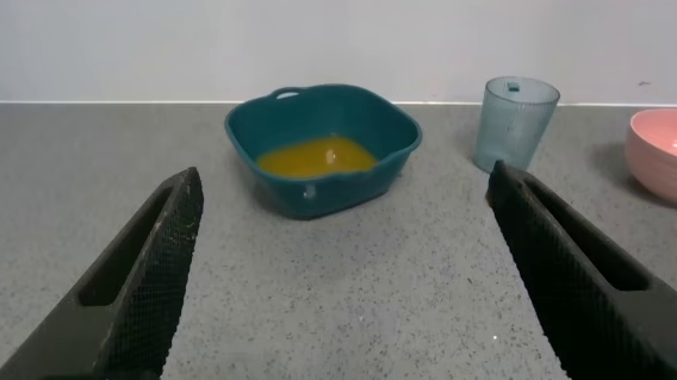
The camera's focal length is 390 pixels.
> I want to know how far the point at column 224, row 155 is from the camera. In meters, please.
0.562
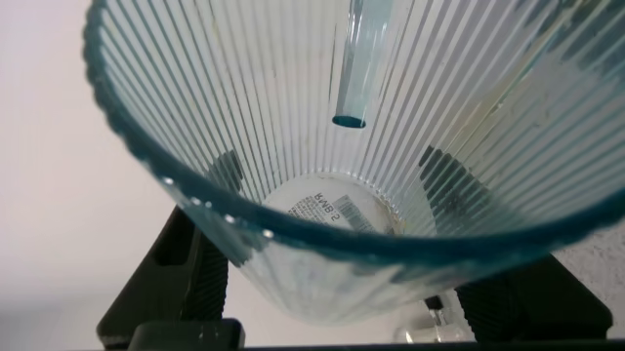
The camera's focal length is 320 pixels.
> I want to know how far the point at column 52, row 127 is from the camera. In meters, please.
0.286
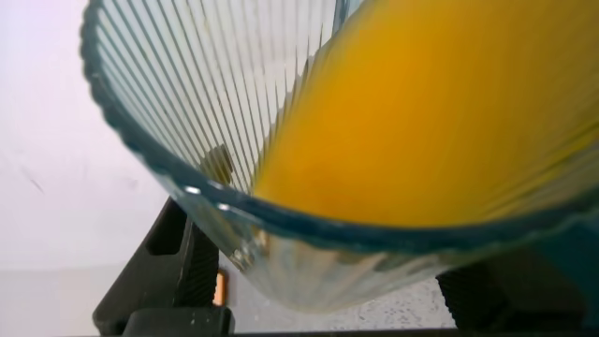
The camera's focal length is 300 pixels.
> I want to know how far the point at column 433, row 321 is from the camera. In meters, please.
0.265
